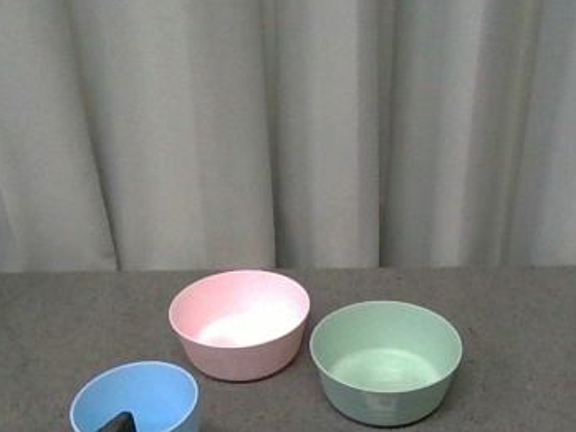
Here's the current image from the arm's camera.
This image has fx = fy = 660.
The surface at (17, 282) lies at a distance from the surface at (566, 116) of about 59.6cm.
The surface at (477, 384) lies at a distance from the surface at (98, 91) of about 44.1cm.
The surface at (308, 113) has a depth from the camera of 65.8cm.
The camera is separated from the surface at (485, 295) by 65.5cm.
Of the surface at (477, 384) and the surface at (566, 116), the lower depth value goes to the surface at (477, 384).
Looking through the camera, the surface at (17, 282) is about 71.7cm away.
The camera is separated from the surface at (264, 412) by 50.5cm.
